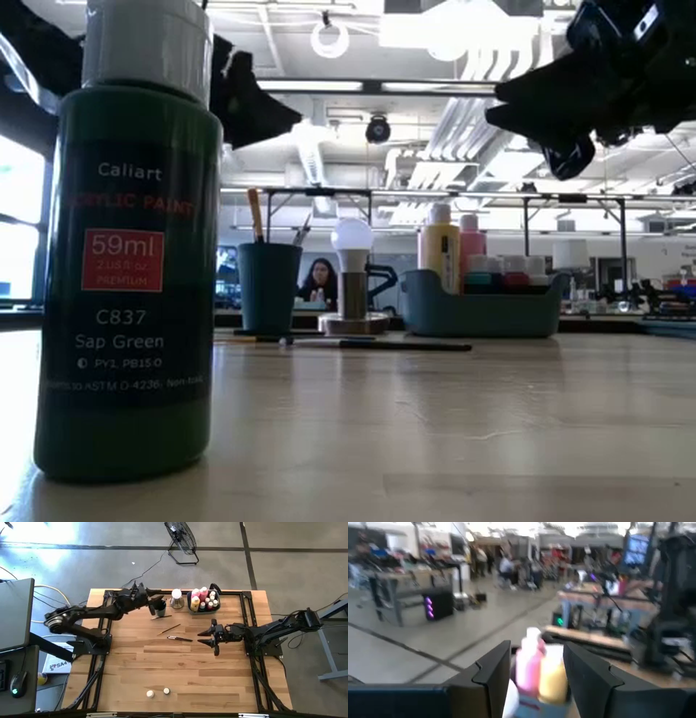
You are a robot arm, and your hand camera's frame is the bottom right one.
The gripper's remaining advance to be level with the yellow bottle at x=554, y=677 is 0.157 meters.
The approach depth from the fingertips to the pink bottle at x=528, y=660 is about 0.182 meters.
The end effector points straight at the yellow bottle at x=554, y=677 after shifting 0.044 meters right and 0.139 meters down.
